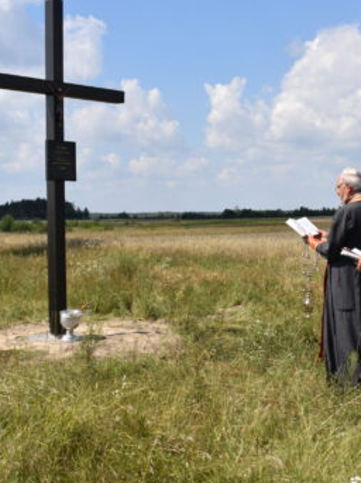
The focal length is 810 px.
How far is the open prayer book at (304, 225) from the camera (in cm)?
675.0
